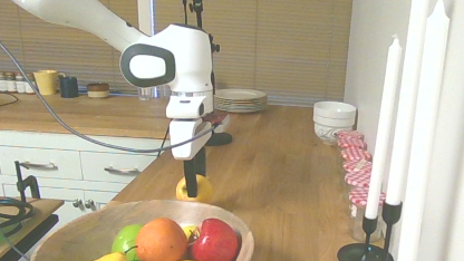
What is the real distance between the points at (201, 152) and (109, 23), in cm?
33.2
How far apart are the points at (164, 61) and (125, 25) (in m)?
0.179
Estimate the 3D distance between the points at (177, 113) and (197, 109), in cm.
3.8
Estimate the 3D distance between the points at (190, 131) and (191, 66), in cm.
12.8
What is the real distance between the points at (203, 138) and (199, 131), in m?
0.040
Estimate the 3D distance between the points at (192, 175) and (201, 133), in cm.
9.1
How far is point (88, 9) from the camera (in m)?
0.886
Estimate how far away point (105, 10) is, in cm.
91.6
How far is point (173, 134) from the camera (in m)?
0.838
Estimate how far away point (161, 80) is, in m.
0.852
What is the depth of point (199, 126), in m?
0.915
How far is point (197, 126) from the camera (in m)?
0.906
